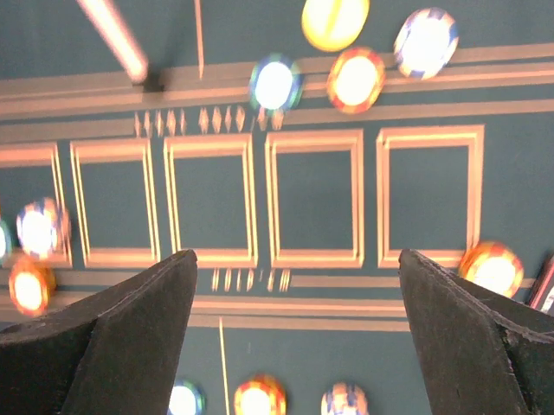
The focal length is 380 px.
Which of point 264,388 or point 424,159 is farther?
point 264,388

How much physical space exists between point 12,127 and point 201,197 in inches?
7.56

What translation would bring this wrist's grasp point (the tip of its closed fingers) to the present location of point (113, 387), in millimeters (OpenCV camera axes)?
(-44, 12, -62)

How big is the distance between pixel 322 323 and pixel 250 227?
0.105 meters

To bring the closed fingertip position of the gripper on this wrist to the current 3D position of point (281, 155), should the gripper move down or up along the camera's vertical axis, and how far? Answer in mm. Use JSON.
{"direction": "up", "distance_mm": 71}

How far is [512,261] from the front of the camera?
10.61 inches

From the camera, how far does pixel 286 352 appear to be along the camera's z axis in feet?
1.110

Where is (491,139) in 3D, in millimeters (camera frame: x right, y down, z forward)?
(164, -52, 277)

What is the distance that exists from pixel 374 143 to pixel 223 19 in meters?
0.157

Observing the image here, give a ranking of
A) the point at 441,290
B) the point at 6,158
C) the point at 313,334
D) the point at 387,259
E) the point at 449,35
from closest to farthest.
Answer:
1. the point at 441,290
2. the point at 449,35
3. the point at 387,259
4. the point at 313,334
5. the point at 6,158

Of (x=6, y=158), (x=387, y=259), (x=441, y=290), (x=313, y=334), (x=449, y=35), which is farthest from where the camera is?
(x=6, y=158)

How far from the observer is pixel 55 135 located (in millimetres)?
353

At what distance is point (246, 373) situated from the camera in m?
0.350

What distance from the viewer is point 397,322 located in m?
0.313

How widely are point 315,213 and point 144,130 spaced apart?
166 mm

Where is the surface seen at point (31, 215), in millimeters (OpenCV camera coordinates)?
(-218, 8, 347)

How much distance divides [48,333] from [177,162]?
0.896 feet

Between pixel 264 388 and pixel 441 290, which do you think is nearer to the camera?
pixel 441 290

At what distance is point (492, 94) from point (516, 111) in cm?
2.2

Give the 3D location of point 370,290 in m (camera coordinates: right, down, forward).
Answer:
(0.080, 0.070, 0.314)

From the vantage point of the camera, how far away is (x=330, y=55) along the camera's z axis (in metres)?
0.294

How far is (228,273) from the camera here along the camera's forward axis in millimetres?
338

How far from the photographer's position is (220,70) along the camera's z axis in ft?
1.029

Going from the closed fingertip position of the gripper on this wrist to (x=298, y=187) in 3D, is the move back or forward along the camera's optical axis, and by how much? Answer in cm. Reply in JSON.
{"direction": "forward", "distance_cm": 16.7}

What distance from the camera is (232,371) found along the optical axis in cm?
35.2

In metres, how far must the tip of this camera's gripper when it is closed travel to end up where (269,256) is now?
0.182

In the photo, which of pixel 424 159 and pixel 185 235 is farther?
pixel 185 235
